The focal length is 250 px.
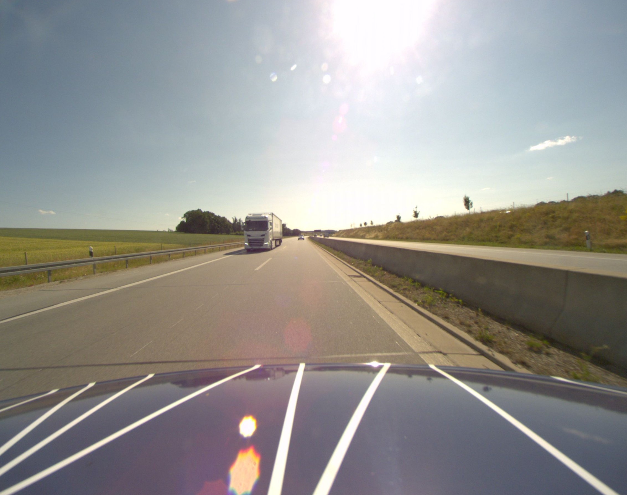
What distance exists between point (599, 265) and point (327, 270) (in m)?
9.92

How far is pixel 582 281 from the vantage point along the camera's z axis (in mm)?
7011

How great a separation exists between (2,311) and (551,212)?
111 feet

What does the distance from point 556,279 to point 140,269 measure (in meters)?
17.3

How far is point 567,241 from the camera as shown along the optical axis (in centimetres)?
1855

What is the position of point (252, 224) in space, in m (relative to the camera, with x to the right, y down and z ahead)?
(-6.59, -2.49, 26.43)

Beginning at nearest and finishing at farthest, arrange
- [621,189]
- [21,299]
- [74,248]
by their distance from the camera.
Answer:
[21,299] < [621,189] < [74,248]

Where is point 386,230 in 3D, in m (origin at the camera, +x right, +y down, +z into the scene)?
(17.61, -4.33, 62.11)

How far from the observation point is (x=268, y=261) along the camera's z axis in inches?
617

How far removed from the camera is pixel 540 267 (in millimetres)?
9534

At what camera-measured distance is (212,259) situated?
58.0 feet

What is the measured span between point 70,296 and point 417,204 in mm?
67515

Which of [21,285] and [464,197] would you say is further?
[464,197]

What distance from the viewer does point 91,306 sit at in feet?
20.5

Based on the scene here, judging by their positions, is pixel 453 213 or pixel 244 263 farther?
pixel 453 213

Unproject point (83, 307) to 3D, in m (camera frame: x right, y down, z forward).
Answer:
(-5.86, 1.51, 6.20)

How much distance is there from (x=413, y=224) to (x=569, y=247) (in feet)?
107

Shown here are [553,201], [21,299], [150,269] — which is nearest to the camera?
[21,299]

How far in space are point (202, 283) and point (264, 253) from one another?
14200 millimetres

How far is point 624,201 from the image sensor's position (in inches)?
743

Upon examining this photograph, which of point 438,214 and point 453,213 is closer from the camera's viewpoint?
point 453,213

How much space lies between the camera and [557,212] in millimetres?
22269

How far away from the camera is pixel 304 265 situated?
43.7 feet
